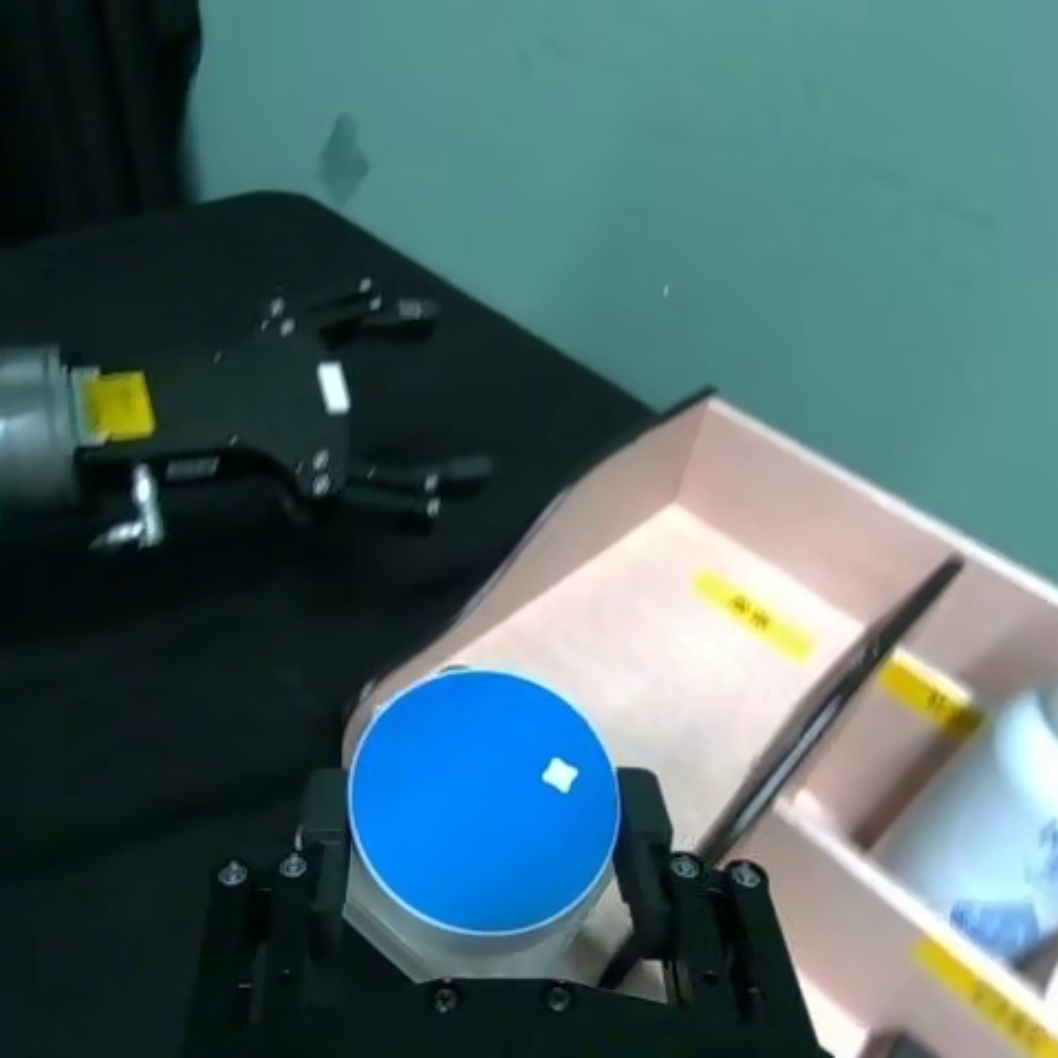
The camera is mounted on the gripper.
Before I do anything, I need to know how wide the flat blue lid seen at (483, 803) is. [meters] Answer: About 0.05 m.
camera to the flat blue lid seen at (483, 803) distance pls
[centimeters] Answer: I'd say 15 cm.
